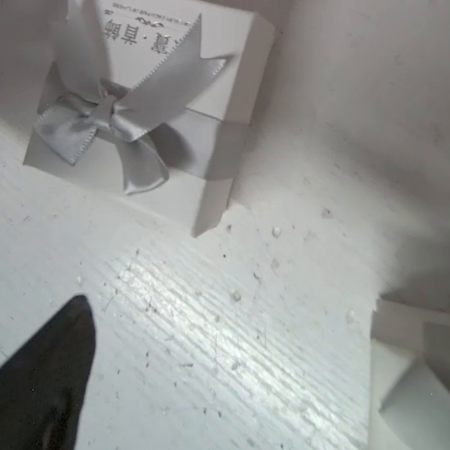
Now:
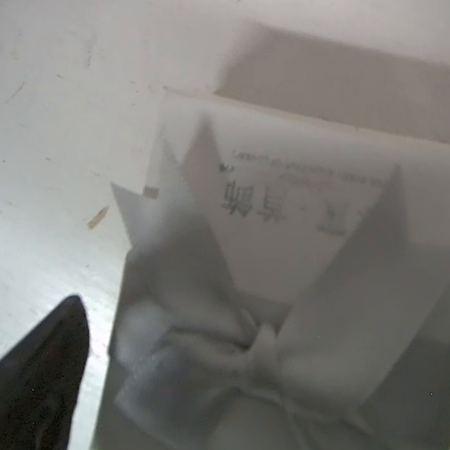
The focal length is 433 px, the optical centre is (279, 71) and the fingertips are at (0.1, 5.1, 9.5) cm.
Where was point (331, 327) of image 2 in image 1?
[146, 99]
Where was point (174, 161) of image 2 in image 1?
[76, 4]
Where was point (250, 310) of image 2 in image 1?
[107, 88]
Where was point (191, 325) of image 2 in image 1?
[72, 91]
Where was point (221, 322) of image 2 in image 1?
[88, 90]
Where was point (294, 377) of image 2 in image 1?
[119, 120]
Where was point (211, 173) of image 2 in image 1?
[99, 14]
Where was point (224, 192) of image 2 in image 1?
[105, 26]
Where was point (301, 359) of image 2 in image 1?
[125, 113]
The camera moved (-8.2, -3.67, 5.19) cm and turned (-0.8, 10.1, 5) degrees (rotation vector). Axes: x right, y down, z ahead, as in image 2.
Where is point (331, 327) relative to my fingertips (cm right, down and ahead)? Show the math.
In image 1: (146, 99)
Lens distortion: small
Corrected for the turn = (146, 99) rotated by (0.8, -10.1, -5) degrees = (60, 111)
Disparity in x = 60 - 331 = -271 px
Pixels from centre = 60 - 279 = -219 px
Depth = (focal length * move right - pixels from centre * move ahead) / disparity = (433 * (-8.2) - (-219) * 5.19) / (-271) = (-3550.6 - (-1136.61)) / (-271) = -2413.99 / (-271) = 8.9 cm
Right of the camera ≈ 1.1 cm
Down from the camera ≈ 4.9 cm
Offset = (right, down, depth) - fingertips = (1.1, 4.9, 8.9) - (0.1, 5.1, 9.5) = (1.0, -0.2, -0.6) cm
Would the fingertips close on that exact spot? yes
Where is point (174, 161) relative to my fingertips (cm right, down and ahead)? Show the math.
In image 1: (76, 4)
Lens distortion: small
Corrected for the turn = (76, 4) rotated by (0.8, -10.1, -5) degrees = (-33, 14)
Disparity in x = -33 - 174 = -207 px
Pixels from centre = -33 - 279 = -312 px
Depth = (focal length * move right - pixels from centre * move ahead) / disparity = (433 * (-8.2) - (-312) * 5.19) / (-207) = (-3550.6 - (-1619.28)) / (-207) = -1931.32 / (-207) = 9.3 cm
Right of the camera = (x - centre x) * depth / focal length = (174 - 279) * 9.3 / 433 = -2.3 cm
Down from the camera = (y - centre y) * depth / focal length = (161 - 71) * 9.3 / 433 = 1.9 cm
Offset = (right, down, depth) - fingertips = (-2.3, 1.9, 9.3) - (0.1, 5.1, 9.5) = (-2.4, -3.2, -0.2) cm
Would the fingertips close on that exact spot? no
